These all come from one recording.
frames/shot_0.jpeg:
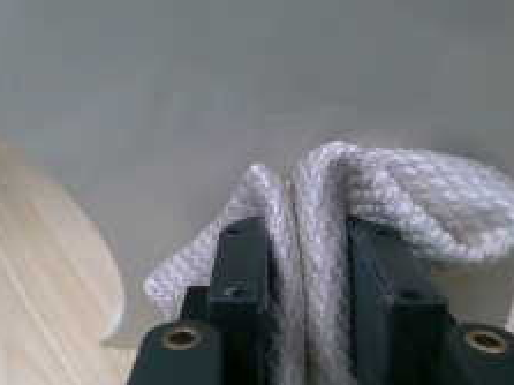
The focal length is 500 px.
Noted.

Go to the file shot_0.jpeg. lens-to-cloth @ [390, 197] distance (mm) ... 91
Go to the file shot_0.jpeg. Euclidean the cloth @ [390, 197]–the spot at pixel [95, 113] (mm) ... 60
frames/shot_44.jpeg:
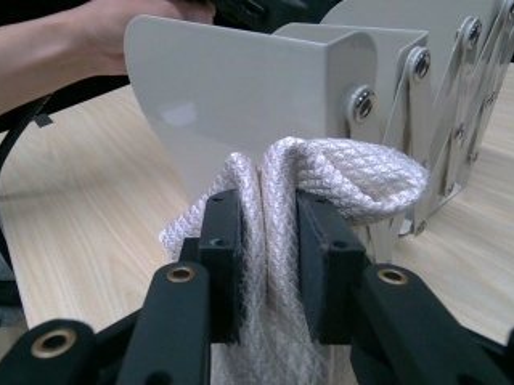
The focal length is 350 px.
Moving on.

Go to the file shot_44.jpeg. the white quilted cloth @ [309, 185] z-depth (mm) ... 94
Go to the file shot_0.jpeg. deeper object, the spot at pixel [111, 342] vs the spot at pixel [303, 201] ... spot at pixel [111, 342]
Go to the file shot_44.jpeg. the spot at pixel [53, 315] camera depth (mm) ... 233
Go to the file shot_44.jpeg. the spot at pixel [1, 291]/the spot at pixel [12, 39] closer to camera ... spot at pixel [12, 39]
